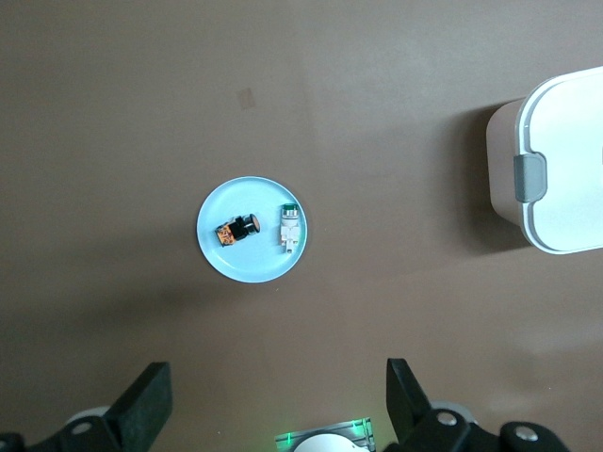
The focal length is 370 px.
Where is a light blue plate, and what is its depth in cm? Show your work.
Position in the image: (256, 259)
Edges: (197, 229), (306, 229)
Size in pixels = 306 - 197 = 109 px
True size ~ 18.5 cm
Depth = focal length * true size / size in pixels = 370 * 18.5 / 109 = 62.8 cm
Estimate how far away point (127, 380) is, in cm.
68.9
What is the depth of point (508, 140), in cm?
50.9
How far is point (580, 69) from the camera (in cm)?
59.3
